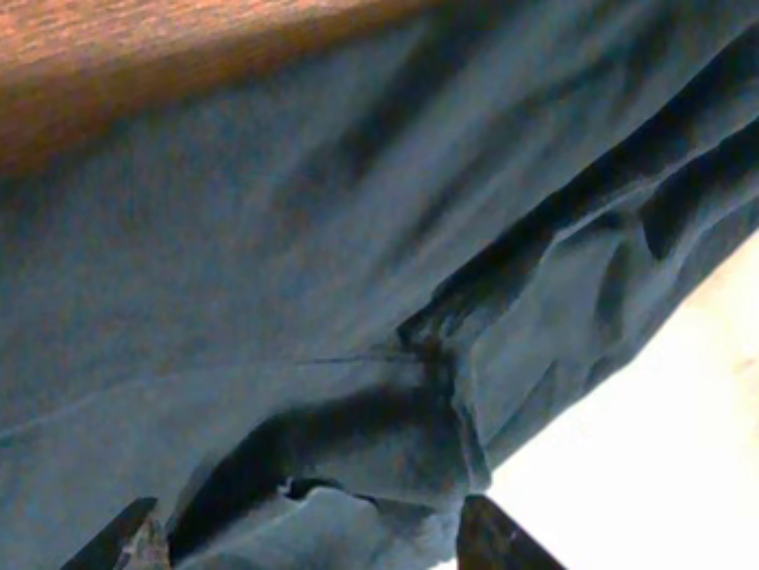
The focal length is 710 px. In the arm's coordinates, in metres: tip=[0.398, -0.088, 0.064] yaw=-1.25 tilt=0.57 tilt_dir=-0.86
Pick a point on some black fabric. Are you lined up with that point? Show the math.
Black fabric: at (255, 325)
Going straight down, the gripper lands at: (141, 362)
Offset right in the picture ~ 0.029 m
Offset up in the picture ~ 0.004 m
Picture right, in the arm's axes = (cos(yaw), sin(yaw)) = (cos(-1.25), sin(-1.25)) = (0.315, -0.949)
Picture up, in the arm's axes = (-sin(yaw), cos(yaw)) = (0.949, 0.315)
Move = offset right * picture right + offset up * picture up = 0.029 * (0.315, -0.949) + 0.004 * (0.949, 0.315) = (0.013, -0.026) m
New position = tip + move = (0.398, -0.088) + (0.013, -0.026) = (0.411, -0.114) m
Length of the move = sqrt(0.013**2 + (-0.026)**2) = 0.029 m
Lined up (within 0.02 m)? 0.029 >= 0.02, so no
